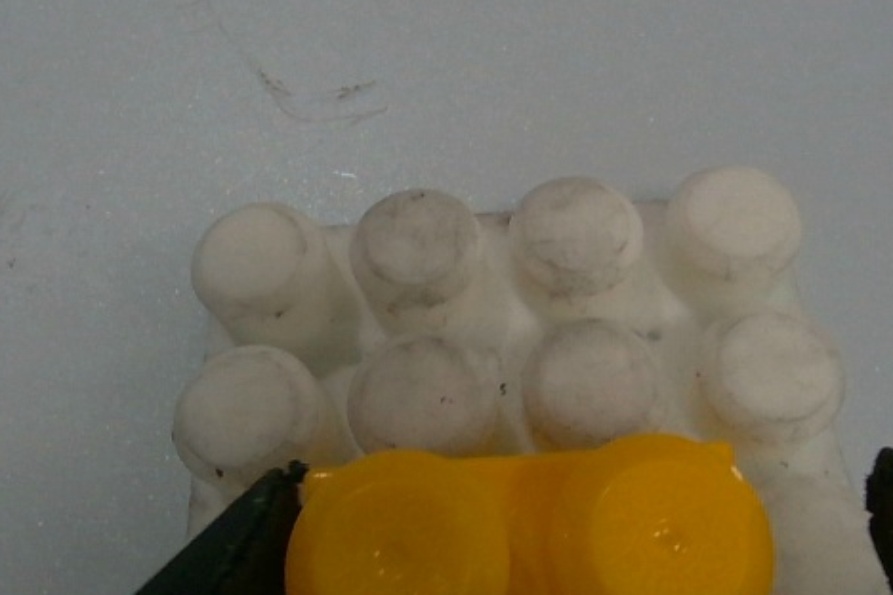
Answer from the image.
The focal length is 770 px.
Please report the distance between the fingertips and the yellow block at pixel 533,561.
0.6 in.
